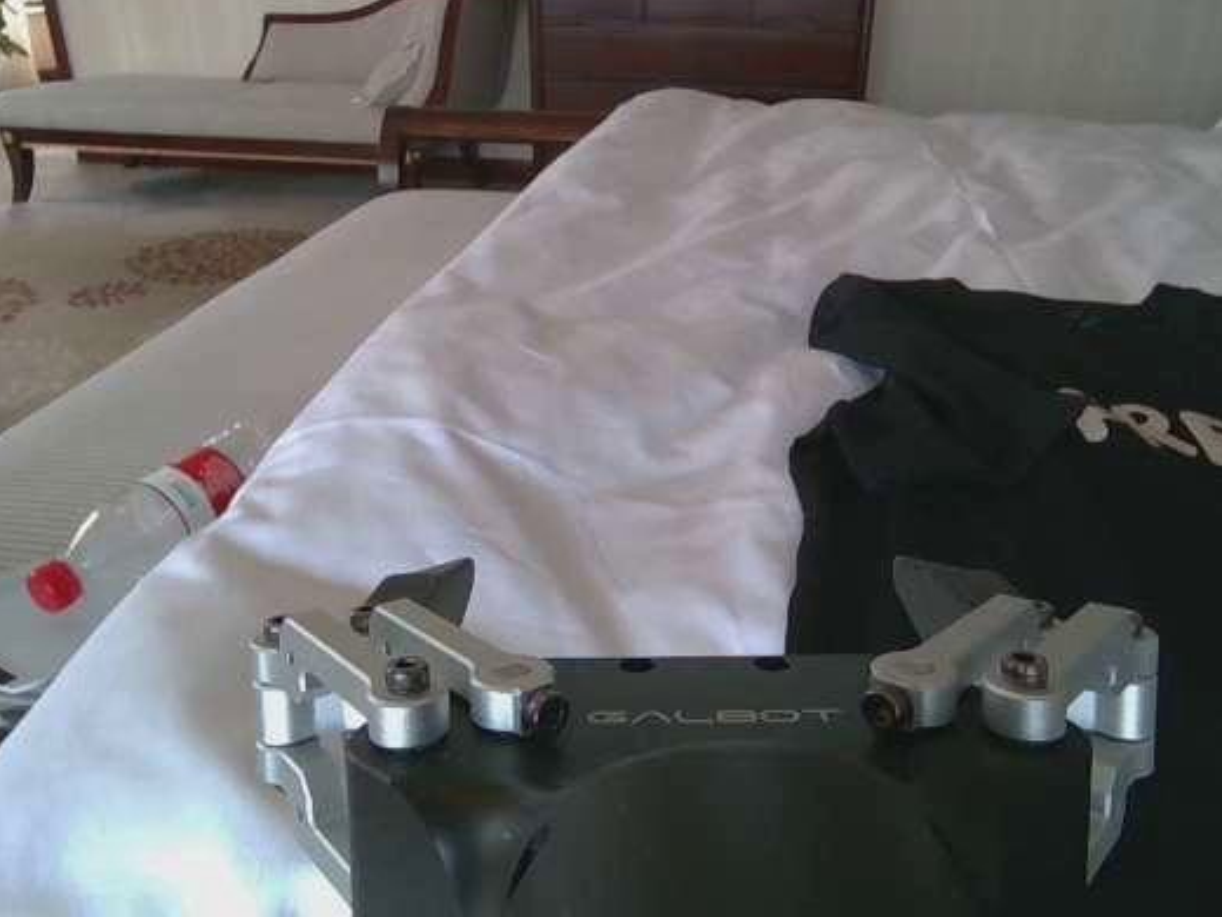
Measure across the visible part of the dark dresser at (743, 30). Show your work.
Real size ≈ 113.1 cm
Endpoints: (532, 30), (870, 30)
Size in pixels = 870 - 532 = 338 px
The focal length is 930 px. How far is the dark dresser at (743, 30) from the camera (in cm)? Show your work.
Distance = focal length * real size / size in pixels = 930 * 113.1 / 338 = 311.2 cm
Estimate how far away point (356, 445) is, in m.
0.443
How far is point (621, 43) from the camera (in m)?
3.129
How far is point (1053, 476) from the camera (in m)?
0.468
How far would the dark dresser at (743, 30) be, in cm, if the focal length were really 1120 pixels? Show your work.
Distance = focal length * real size / size in pixels = 1120 * 113.1 / 338 = 374.8 cm
